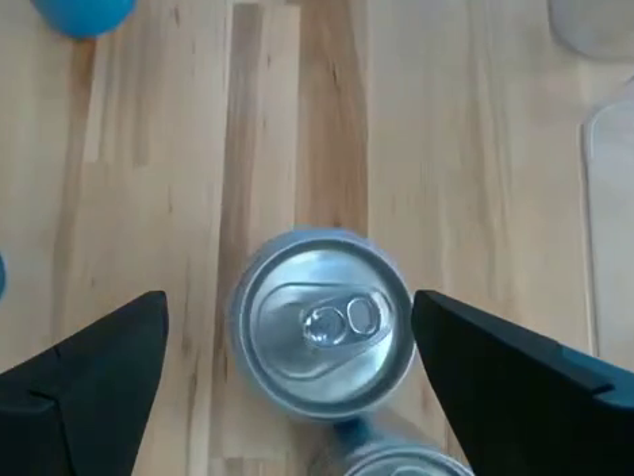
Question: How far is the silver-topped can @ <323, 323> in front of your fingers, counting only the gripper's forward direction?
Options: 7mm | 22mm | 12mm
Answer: 22mm

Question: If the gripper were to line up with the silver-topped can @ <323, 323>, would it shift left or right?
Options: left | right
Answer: right

